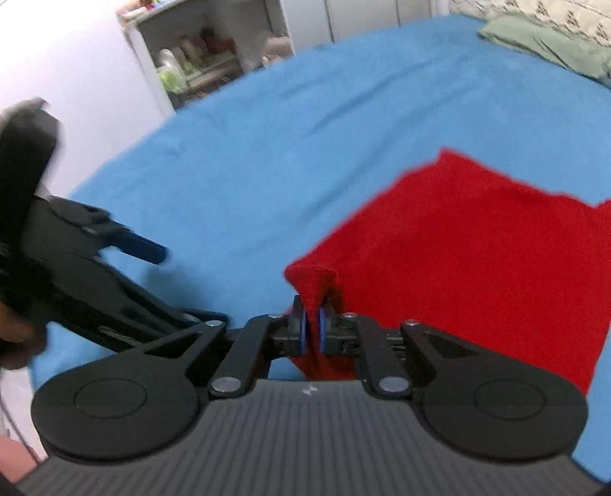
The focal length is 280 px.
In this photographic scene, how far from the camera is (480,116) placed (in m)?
0.344

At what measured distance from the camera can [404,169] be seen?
0.289 metres

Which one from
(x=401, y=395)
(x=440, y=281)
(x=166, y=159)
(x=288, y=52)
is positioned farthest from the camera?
(x=288, y=52)

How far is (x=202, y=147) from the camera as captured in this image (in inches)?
15.96

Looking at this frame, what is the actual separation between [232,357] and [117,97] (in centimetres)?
138.7

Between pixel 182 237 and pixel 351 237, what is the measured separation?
0.585 feet

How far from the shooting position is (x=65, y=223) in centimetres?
16.3

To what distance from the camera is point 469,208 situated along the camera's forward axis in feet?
0.693

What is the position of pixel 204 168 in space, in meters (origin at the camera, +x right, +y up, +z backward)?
(-0.143, 0.097, -0.364)

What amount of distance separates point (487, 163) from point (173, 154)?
45.4 cm

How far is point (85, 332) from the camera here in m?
0.119

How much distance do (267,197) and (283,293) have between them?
0.118 metres

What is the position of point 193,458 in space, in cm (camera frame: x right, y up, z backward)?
(-2.0, -3.8, -3.5)

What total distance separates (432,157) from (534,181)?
128mm

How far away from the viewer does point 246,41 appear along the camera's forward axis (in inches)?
40.92

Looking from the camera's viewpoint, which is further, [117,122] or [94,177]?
[117,122]

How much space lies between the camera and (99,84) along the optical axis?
858 millimetres

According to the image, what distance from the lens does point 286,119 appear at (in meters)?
0.408

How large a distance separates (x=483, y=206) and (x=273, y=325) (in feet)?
0.667

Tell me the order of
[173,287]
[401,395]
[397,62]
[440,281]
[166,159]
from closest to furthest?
[401,395] → [440,281] → [173,287] → [166,159] → [397,62]

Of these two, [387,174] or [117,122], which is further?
[117,122]

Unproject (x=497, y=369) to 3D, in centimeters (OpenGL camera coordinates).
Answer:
(4.7, -3.3, -5.5)

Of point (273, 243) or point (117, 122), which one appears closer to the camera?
point (273, 243)
